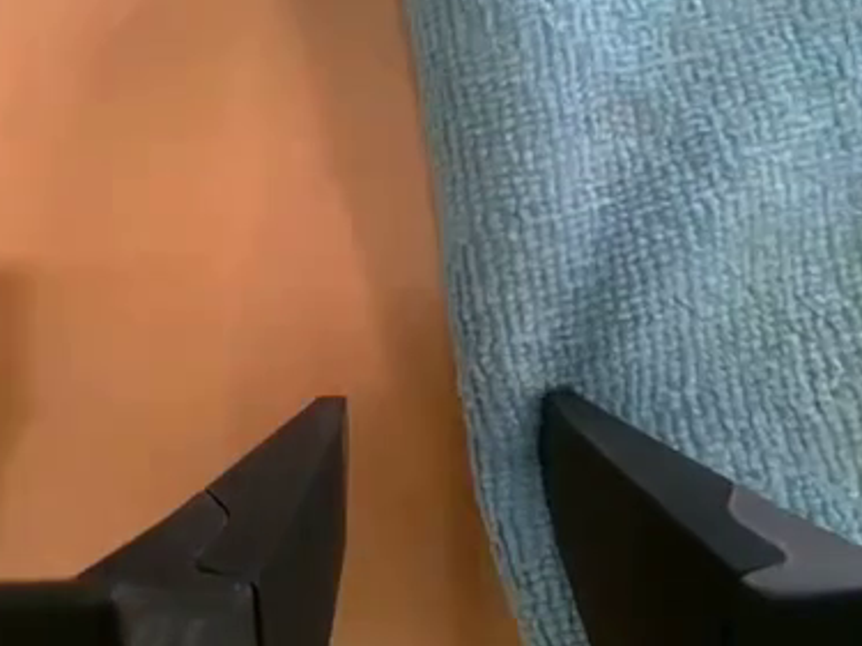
1. Is the teal blue microfiber towel at (x=766, y=74) beyond where the jaws end up after a 4.7cm advance along their pointing direction? Write 1 for yes and 0 for no.
0
2. What direction, left or right, puts the gripper in line with the teal blue microfiber towel at (x=766, y=74)?
Right
